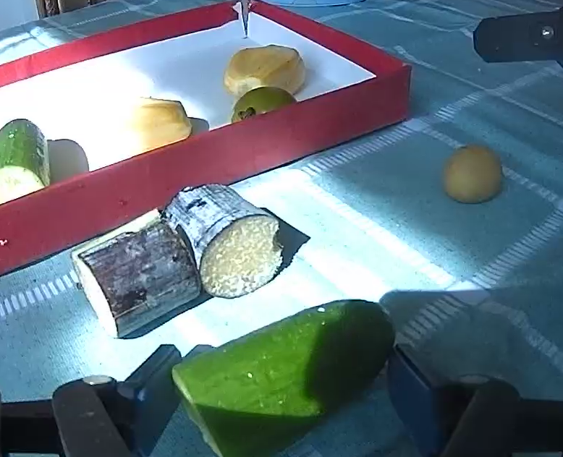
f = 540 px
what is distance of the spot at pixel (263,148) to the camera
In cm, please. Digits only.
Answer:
25.4
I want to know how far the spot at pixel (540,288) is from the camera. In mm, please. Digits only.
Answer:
194
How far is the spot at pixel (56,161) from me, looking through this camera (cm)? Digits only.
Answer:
27.7
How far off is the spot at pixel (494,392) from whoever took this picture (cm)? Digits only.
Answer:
9.2
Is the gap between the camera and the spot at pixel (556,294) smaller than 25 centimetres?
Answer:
Yes
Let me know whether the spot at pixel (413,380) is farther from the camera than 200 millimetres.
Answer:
No
